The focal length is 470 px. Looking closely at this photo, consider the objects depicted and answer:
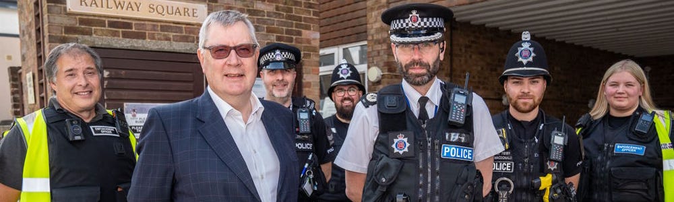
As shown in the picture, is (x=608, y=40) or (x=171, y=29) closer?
(x=171, y=29)

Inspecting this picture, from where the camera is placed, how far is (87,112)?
2.83 m

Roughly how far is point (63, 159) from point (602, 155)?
3618 mm

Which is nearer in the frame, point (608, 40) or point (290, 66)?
point (290, 66)

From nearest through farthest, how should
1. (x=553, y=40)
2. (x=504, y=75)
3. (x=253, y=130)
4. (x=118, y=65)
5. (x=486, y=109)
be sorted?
(x=253, y=130), (x=486, y=109), (x=504, y=75), (x=118, y=65), (x=553, y=40)

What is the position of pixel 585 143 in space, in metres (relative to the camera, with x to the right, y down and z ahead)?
(1.94, 0.33, 3.64)

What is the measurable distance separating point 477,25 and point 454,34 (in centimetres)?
73

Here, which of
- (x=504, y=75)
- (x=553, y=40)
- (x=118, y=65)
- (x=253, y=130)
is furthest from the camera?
(x=553, y=40)

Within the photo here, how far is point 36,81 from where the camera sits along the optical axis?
16.3 ft

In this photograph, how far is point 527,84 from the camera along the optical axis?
315cm

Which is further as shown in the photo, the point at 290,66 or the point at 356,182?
the point at 290,66

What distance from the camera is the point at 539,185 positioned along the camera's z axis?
2898 mm

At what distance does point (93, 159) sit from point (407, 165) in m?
1.77

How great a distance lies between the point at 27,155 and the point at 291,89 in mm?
1792

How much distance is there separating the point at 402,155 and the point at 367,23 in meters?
6.51

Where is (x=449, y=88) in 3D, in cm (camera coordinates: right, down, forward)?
(58, -6, 242)

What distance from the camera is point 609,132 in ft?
11.6

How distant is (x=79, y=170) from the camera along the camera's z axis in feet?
8.52

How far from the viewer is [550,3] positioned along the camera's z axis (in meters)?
6.98

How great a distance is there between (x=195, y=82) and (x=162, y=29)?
709 mm

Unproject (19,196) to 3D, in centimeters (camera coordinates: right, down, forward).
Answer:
(-174, 53, 256)

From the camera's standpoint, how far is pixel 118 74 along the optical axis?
4.88 meters

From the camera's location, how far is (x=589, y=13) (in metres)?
7.56
